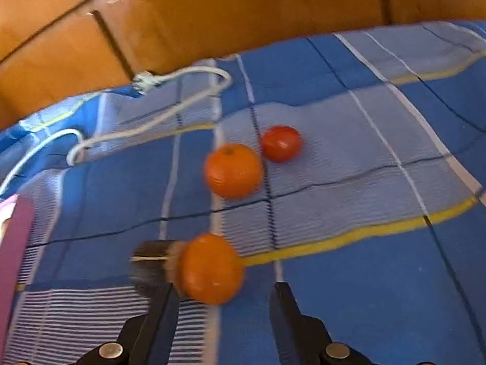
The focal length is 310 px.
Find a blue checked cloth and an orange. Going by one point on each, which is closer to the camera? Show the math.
Blue checked cloth: pixel (452, 215), depth ≈ 14.7 cm
Orange: pixel (234, 174), depth ≈ 20.4 cm
Compare the depths: 14.7 < 20.4
Answer: blue checked cloth
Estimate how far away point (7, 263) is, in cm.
22.6
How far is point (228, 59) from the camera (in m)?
0.379
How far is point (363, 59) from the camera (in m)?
0.291
